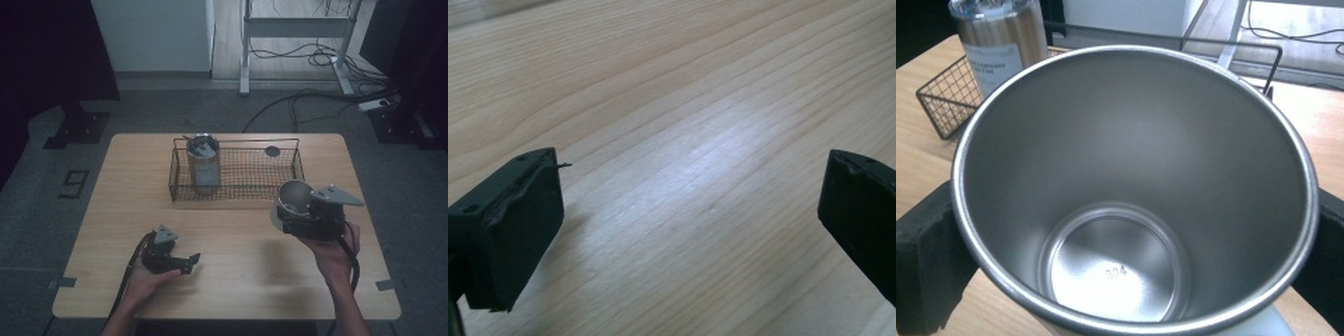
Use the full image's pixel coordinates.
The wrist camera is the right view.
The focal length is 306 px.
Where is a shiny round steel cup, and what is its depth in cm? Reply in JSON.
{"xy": [1135, 189], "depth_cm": 12.3}
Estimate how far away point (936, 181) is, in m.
0.366
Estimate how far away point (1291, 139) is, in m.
0.074
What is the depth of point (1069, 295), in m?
0.105
